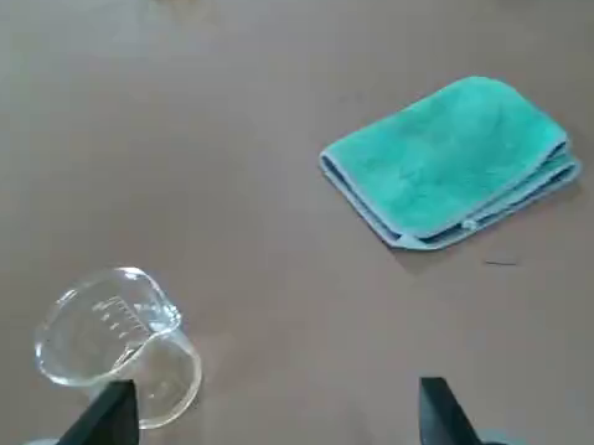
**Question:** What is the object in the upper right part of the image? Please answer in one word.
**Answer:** Cloth

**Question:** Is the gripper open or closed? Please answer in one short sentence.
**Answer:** The gripper is open.

**Question:** How far does the folded green cloth at <453, 159> lie from the point of view of this shot? Give it in millimetres.
**Answer:** 327 millimeters

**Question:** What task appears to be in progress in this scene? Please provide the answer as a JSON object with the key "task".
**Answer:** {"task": "manipulating a glass beaker or a folded cloth on a tabletop; the exact goal is unclear"}

**Question:** So is the point at <309, 45> further from the camera than 1000 millimeters, would you say?
**Answer:** Nope

